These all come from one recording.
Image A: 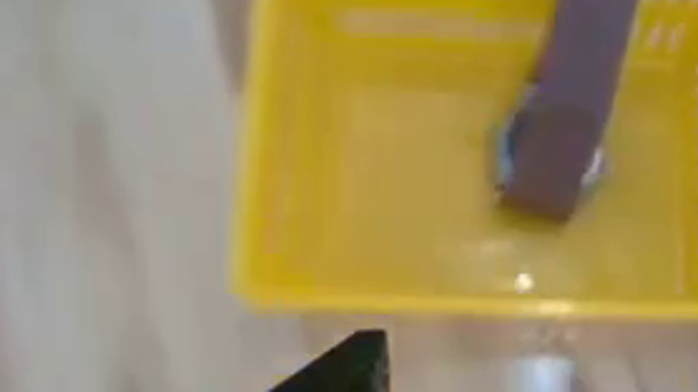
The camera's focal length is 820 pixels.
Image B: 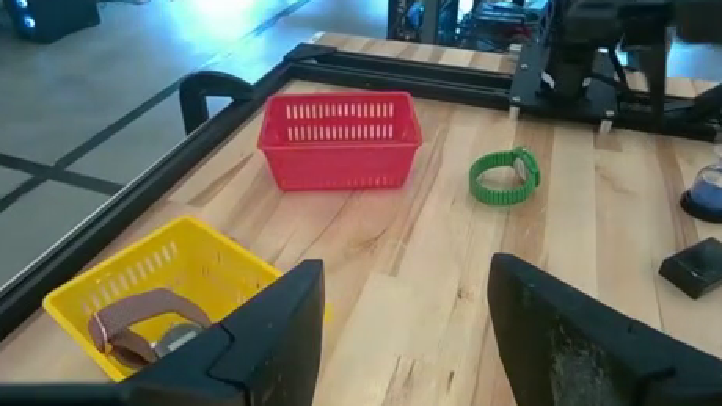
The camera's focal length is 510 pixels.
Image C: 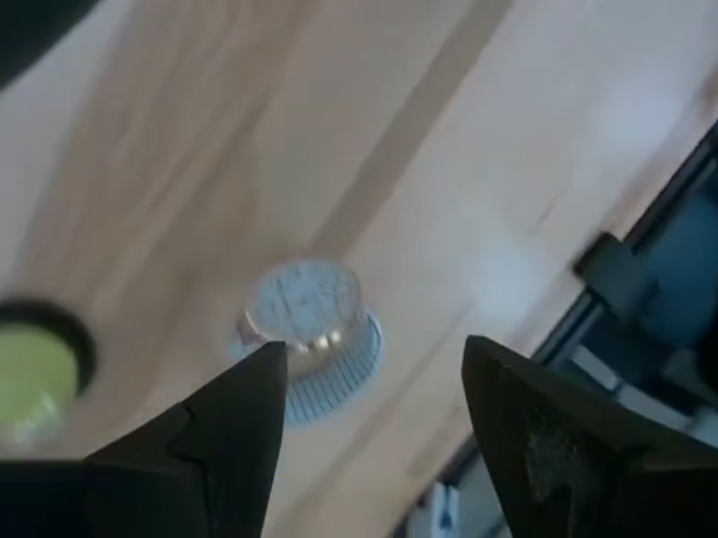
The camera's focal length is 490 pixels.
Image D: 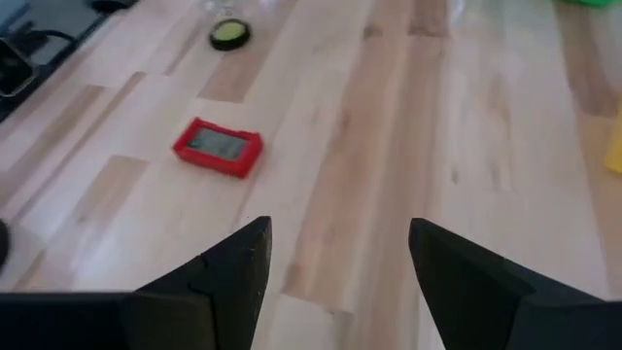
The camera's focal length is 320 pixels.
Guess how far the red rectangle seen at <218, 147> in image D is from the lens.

9.5 in

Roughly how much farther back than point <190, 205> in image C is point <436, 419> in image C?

3.7 in

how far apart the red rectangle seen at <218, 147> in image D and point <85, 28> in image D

11.7 in

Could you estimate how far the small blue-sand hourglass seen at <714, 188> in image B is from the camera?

18.2 in

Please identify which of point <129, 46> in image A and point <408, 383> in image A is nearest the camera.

Point <408, 383> in image A

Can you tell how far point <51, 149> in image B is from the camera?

87.3 in

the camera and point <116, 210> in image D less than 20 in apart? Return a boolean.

True

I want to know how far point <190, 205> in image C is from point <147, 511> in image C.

5.6 in

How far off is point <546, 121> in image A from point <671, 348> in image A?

3.6 in

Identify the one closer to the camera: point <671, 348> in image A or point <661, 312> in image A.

Point <661, 312> in image A

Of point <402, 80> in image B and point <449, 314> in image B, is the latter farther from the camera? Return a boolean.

False

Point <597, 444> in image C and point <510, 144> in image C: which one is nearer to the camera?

Point <597, 444> in image C

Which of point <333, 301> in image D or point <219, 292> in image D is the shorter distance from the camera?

Point <219, 292> in image D

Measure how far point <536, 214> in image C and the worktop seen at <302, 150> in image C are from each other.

4.7 in

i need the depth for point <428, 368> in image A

10.3 in

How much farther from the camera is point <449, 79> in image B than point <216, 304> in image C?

19.9 in

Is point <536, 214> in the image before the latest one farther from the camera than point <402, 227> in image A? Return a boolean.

False

